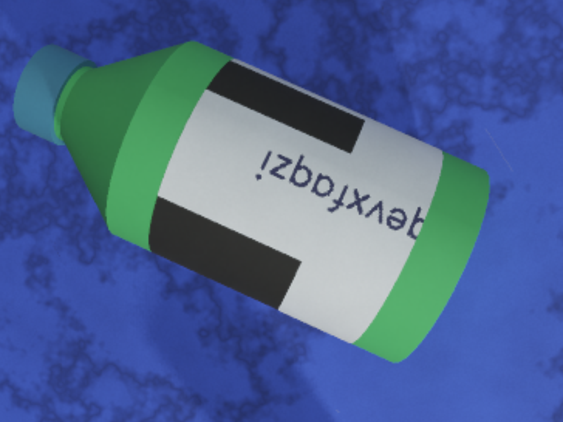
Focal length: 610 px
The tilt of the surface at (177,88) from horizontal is 33°.
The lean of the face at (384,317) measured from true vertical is 61°.
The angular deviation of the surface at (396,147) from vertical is 32°.
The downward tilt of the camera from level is 83°.
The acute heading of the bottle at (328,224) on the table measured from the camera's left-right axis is 24°.
